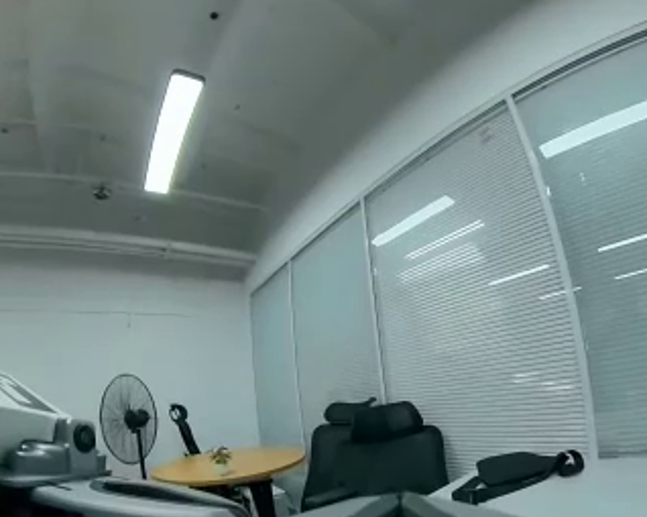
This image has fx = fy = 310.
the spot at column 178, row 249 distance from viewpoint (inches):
122.8
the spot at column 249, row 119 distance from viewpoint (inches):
115.9
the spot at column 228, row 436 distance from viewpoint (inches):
113.1
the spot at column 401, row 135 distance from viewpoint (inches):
73.2
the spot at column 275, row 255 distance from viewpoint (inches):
122.2
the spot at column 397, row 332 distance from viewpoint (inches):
61.6
